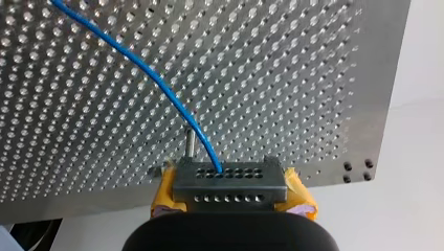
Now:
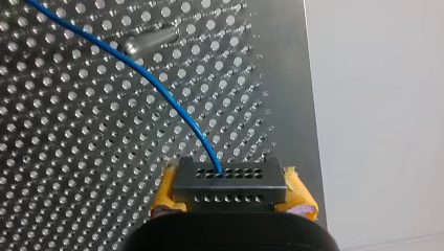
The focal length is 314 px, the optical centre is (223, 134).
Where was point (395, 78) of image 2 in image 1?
out of view
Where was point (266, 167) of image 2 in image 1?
on the gripper
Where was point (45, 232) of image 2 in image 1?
[76, 67]
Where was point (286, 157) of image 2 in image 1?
out of view
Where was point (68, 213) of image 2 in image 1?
[101, 44]
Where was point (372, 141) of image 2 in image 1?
out of view
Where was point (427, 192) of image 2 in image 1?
out of view
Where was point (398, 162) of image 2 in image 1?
out of view
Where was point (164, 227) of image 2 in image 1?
on the gripper
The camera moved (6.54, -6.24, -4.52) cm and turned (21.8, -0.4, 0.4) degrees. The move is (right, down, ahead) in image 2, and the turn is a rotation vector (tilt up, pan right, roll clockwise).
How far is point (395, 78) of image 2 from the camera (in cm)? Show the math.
In image 1: out of view, so can't triangulate
Estimated depth: about 33.8 cm
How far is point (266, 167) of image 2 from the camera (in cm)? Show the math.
In image 1: it moves with the camera, so can't triangulate
Estimated depth: about 13.3 cm
